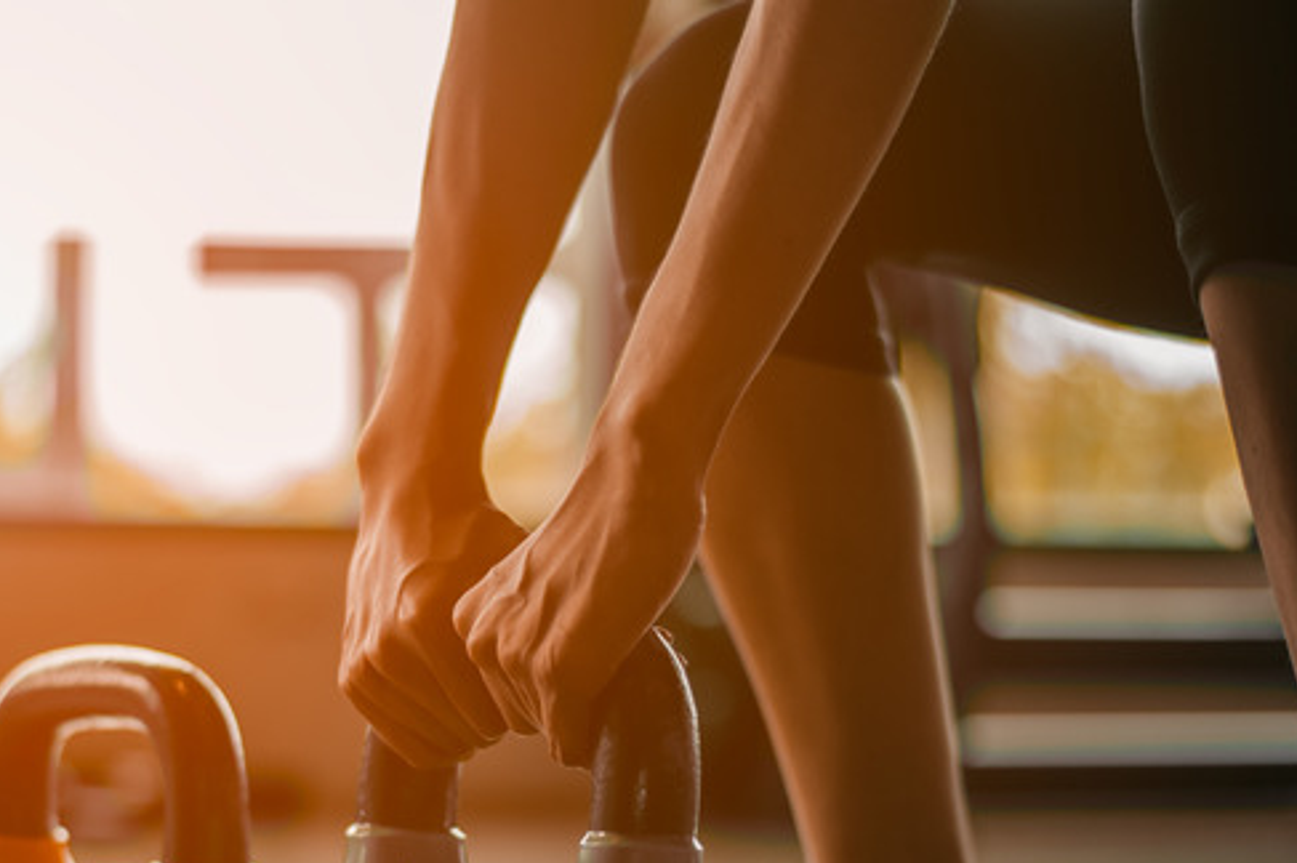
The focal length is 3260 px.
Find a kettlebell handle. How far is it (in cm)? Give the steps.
Location: (619, 760)
Opposite edges: (360, 805), (699, 736)
Apparent span = √((699 - 360)² + (805 - 736)²) = 346 px
Real span ≈ 14.2 cm
Distance = focal length × real span / apparent span = 3260 × 14.2 / 346 = 133.8 cm
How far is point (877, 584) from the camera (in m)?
1.695
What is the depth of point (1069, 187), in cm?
163.7
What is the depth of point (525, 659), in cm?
133.2
